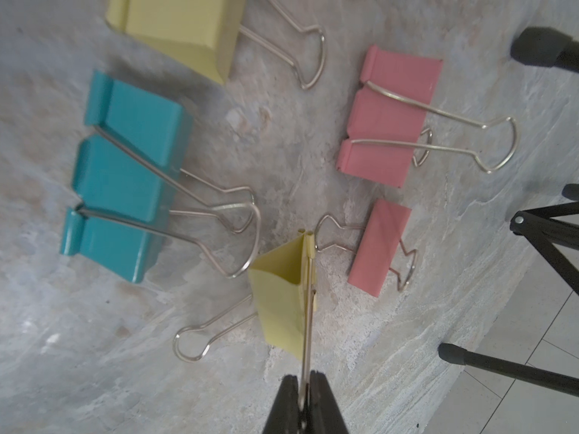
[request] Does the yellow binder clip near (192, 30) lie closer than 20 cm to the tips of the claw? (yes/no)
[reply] yes
